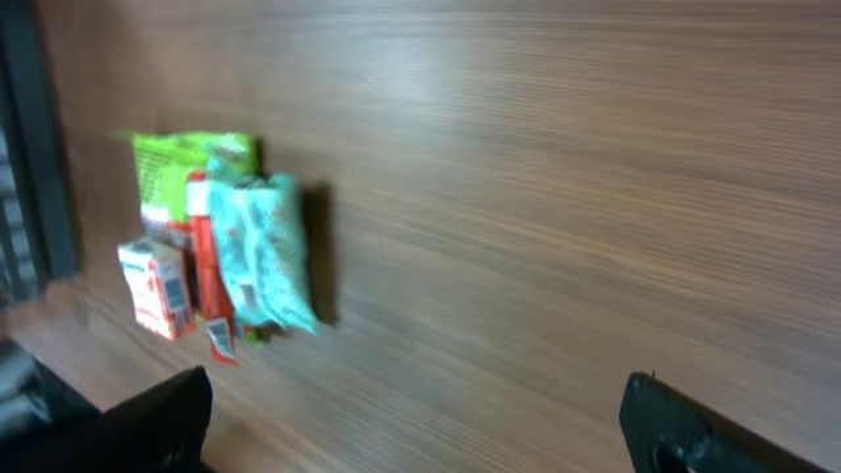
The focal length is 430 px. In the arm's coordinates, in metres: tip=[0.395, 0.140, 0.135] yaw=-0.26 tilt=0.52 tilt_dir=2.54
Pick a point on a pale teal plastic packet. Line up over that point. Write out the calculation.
Pale teal plastic packet: at (252, 202)
Spot straight below the gripper: (552, 239)
Error right in the image ≈ -0.180 m
Error up in the image ≈ 0.009 m
Image right, in the arm's axes = (cos(yaw), sin(yaw)) = (cos(-0.26), sin(-0.26)) = (0.966, -0.257)
Image up, in the arm's axes = (-sin(yaw), cos(yaw)) = (0.257, 0.966)
Move = error right × image right + error up × image up = -0.180 × (0.966, -0.257) + 0.009 × (0.257, 0.966) = (-0.172, 0.055) m
New position = tip + move = (0.395, 0.140) + (-0.172, 0.055) = (0.223, 0.195) m
Length of the move = √((-0.172)² + 0.055²) = 0.181 m
Lined up before moving (within 0.02 m)? 0.181 ≥ 0.02, so no
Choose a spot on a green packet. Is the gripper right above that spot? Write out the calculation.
Green packet: at (171, 155)
Spot straight below the gripper: (552, 239)
Error right in the image ≈ -0.292 m
Error up in the image ≈ 0.033 m
Image right, in the arm's axes = (cos(yaw), sin(yaw)) = (cos(-0.26), sin(-0.26)) = (0.966, -0.257)
Image up, in the arm's axes = (-sin(yaw), cos(yaw)) = (0.257, 0.966)
Move = error right × image right + error up × image up = -0.292 × (0.966, -0.257) + 0.033 × (0.257, 0.966) = (-0.274, 0.107) m
New position = tip + move = (0.395, 0.140) + (-0.274, 0.107) = (0.121, 0.247) m
Length of the move = √((-0.274)² + 0.107²) = 0.294 m
Lined up (within 0.02 m)? 0.294 ≥ 0.02, so no
